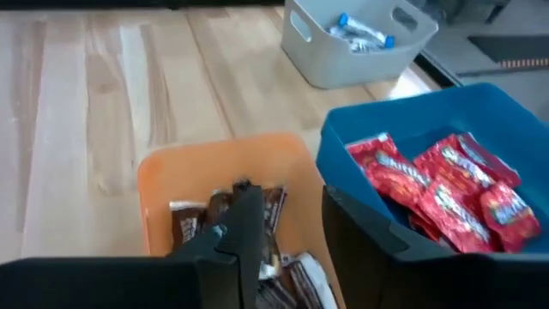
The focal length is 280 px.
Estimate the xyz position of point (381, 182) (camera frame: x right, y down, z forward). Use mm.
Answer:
(105, 29, 272)

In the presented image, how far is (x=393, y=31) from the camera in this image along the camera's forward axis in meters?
0.450

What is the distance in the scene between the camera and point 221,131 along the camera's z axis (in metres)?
0.310

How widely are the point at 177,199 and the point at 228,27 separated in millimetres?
319

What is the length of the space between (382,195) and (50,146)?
325 mm

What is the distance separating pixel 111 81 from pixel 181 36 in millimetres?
133

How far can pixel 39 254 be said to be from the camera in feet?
0.673

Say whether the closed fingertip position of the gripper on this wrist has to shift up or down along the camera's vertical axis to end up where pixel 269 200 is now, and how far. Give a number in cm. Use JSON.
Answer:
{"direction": "down", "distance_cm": 2.3}

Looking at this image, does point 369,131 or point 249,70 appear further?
point 249,70

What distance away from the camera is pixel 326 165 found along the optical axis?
27.3 centimetres

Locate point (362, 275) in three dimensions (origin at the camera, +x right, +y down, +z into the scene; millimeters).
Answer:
(23, 32, 72)

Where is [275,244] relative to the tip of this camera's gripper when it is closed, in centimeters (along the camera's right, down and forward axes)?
(-0.9, 5.4, 11.4)

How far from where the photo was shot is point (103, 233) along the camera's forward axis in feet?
0.729

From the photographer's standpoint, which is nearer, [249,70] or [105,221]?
[105,221]

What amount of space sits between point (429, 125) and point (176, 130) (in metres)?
0.311

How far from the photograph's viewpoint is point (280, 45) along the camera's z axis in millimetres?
440

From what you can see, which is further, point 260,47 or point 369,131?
point 260,47

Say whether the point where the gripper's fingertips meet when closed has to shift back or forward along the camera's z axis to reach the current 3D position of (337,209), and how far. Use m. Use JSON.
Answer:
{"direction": "back", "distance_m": 0.022}

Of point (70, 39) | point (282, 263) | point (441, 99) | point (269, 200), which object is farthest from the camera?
point (70, 39)

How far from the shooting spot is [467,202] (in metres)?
0.281

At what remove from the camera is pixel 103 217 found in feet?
0.754

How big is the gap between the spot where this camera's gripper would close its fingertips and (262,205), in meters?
0.025

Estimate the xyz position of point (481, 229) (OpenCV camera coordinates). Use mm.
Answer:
(197, 73, 261)

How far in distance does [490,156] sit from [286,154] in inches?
10.95

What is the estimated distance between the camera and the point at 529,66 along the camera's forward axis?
7.939 feet

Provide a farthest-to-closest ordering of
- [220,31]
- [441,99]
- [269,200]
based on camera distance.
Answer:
[220,31]
[441,99]
[269,200]

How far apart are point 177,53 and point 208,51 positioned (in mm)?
44
